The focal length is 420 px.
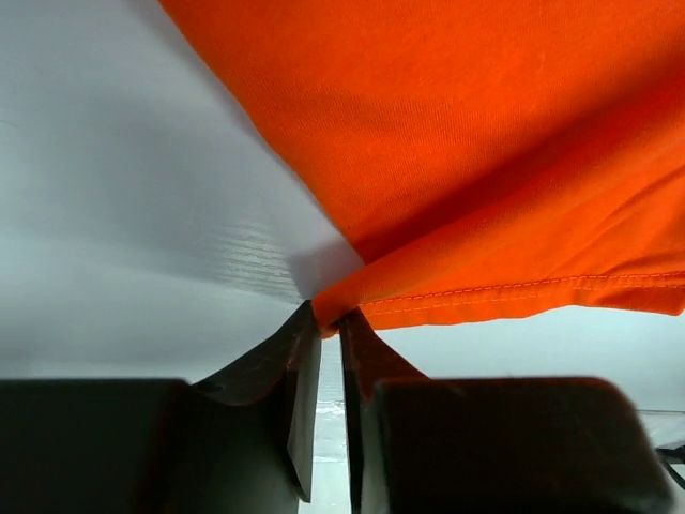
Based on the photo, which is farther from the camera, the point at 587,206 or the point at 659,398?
the point at 659,398

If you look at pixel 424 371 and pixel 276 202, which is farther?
pixel 424 371

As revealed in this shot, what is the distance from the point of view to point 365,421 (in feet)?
0.15

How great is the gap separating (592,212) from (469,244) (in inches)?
1.60

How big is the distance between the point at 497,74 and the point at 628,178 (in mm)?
57

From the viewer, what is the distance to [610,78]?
0.311ft

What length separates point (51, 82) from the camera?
8.5cm

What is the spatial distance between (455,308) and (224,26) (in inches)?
4.59

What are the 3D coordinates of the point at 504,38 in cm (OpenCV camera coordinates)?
(3.3, -4.6, 8.5)

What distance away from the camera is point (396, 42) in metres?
0.08

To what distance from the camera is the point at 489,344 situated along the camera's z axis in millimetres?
189

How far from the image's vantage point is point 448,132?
10.1 centimetres

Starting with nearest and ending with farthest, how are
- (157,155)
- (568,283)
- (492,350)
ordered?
1. (157,155)
2. (568,283)
3. (492,350)

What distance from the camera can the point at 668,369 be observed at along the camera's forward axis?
23.8 cm

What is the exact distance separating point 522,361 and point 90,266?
190 millimetres

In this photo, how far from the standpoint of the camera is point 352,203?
4.52 inches

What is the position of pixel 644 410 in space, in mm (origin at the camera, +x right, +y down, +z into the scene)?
(204, 101, 282)
